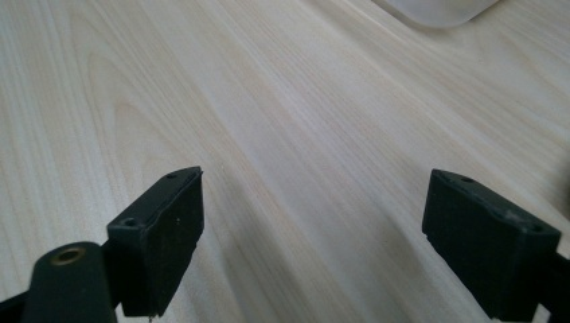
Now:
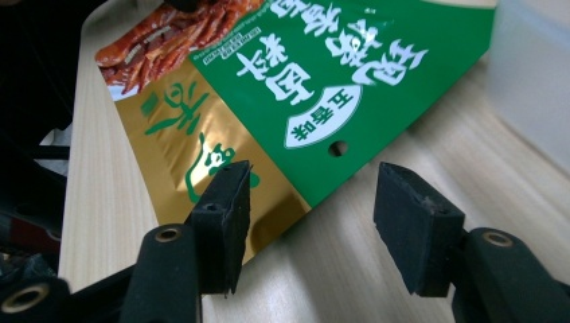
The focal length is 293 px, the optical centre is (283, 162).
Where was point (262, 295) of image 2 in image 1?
out of view
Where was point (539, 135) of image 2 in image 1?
out of view
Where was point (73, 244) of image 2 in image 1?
out of view
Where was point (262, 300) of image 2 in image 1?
out of view
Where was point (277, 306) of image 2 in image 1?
out of view
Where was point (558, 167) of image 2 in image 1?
out of view
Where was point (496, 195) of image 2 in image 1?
out of view
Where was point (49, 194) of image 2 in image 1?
out of view
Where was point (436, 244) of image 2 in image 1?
on the gripper
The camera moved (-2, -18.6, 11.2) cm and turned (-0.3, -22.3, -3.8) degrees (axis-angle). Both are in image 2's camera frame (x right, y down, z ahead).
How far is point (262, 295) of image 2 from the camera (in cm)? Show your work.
Same point in image 1: out of view, so can't triangulate
Depth ≈ 11.2 cm
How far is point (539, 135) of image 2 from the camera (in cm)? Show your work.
Same point in image 1: out of view, so can't triangulate
Depth ≈ 10.2 cm
